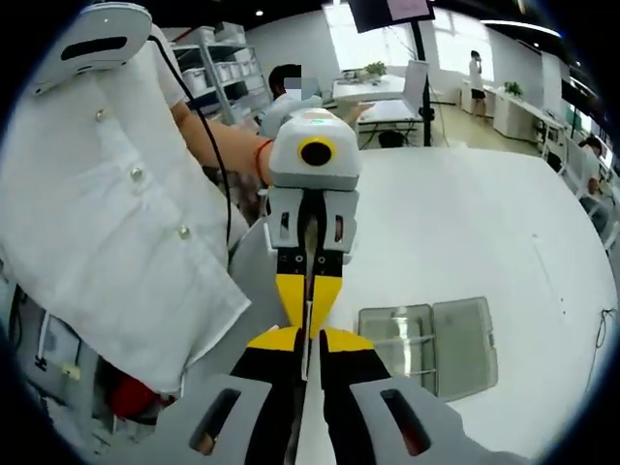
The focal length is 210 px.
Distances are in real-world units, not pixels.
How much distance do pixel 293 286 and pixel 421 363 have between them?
269 mm

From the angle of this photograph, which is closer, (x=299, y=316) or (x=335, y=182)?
(x=299, y=316)

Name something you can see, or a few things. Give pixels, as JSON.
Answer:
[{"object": "pale strip", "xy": [307, 324]}]

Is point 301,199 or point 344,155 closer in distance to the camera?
point 344,155

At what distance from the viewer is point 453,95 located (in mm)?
2870

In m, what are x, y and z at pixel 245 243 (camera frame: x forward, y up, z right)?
(0.315, -0.011, -0.103)

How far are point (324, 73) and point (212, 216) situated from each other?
4573 mm

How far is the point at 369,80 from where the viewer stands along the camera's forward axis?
2.21 metres

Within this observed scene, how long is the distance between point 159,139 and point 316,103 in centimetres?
17.6

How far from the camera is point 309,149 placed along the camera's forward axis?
0.460 ft

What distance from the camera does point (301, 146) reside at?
13.9 centimetres

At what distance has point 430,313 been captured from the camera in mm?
263

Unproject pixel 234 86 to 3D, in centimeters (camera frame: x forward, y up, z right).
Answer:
(220.7, 215.1, -107.9)

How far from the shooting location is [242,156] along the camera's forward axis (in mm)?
267

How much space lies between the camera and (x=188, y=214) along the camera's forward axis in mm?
201

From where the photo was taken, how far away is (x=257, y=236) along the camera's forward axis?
0.33 metres

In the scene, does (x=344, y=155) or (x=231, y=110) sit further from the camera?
(x=231, y=110)

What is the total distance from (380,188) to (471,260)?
317 millimetres
